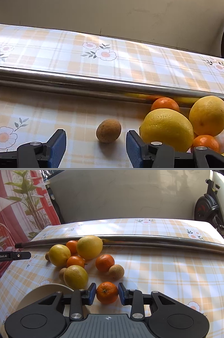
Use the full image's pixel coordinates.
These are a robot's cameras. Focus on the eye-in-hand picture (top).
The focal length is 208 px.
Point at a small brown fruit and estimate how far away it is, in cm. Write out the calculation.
Position in the image: (108, 131)
Opposite edges: (99, 141), (118, 121)
Size in the image = √((118 − 99)² + (141 − 121)²) = 28 px
Physical size ≈ 3.2 cm
Distance from the camera = focal length × physical size / size in the image = 208 × 3.2 / 28 = 23.8 cm
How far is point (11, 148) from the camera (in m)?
0.210
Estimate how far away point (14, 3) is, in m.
1.311
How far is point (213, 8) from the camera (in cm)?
127.7
